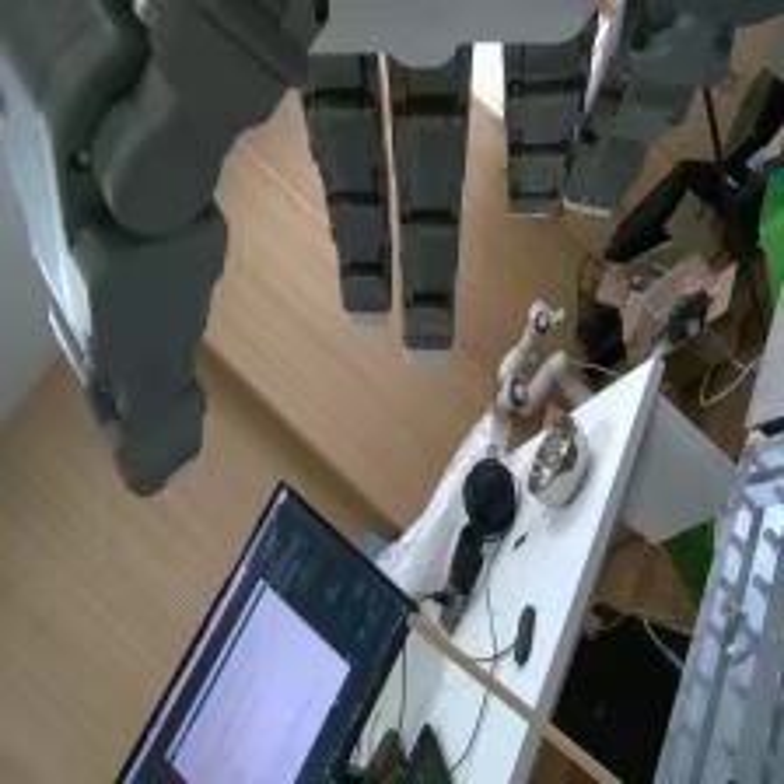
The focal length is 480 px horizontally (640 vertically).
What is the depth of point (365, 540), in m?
2.409
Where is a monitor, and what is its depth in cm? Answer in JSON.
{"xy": [264, 656], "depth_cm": 87.4}
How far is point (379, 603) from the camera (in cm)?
89.0
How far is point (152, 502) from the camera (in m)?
2.472
